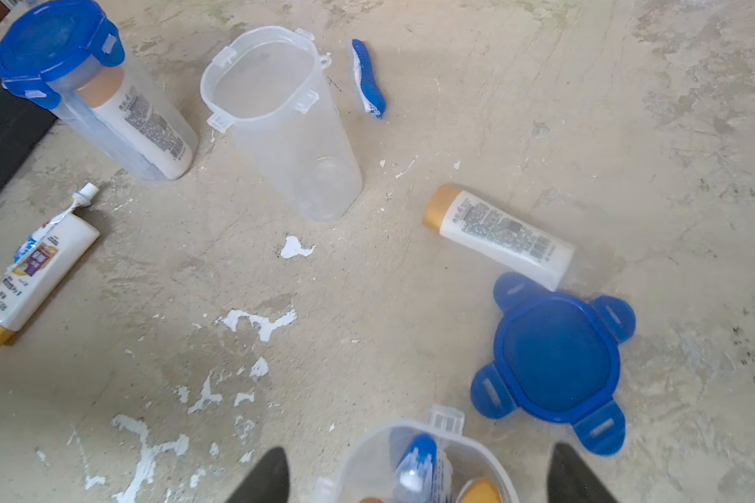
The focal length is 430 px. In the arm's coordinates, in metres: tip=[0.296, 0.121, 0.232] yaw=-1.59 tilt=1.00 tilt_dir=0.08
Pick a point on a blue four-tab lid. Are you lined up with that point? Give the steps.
Blue four-tab lid: pixel (551, 373)
Spot straight below the gripper: (451, 484)
Offset right in the image ≈ 0.065 m
Offset up in the image ≈ 0.066 m
Image right, in the arm's axes = (cos(yaw), sin(yaw)) = (cos(-1.59), sin(-1.59)) = (-0.019, -1.000)
Image up, in the arm's axes = (-sin(yaw), cos(yaw)) = (1.000, -0.019)
Move = offset right × image right + offset up × image up = 0.065 × (-0.019, -1.000) + 0.066 × (1.000, -0.019) = (0.065, -0.066) m
Target = tip + move = (0.296, 0.121) + (0.065, -0.066) = (0.361, 0.055) m
Distance to move = √(0.065² + (-0.066)²) = 0.093 m
Lined up (within 0.02 m)? 0.093 ≥ 0.02, so no
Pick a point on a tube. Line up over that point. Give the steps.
Tube: pixel (462, 217)
Spot straight below the gripper: (451, 484)
Offset right in the image ≈ 0.009 m
Offset up in the image ≈ 0.176 m
Image right, in the arm's axes = (cos(yaw), sin(yaw)) = (cos(-1.59), sin(-1.59)) = (-0.019, -1.000)
Image up, in the arm's axes = (-sin(yaw), cos(yaw)) = (1.000, -0.019)
Move = offset right × image right + offset up × image up = 0.009 × (-0.019, -1.000) + 0.176 × (1.000, -0.019) = (0.176, -0.012) m
Target = tip + move = (0.296, 0.121) + (0.176, -0.012) = (0.472, 0.109) m
Distance to move = √(0.176² + (-0.012)²) = 0.176 m
Already lined up (within 0.02 m)? 0.176 ≥ 0.02, so no
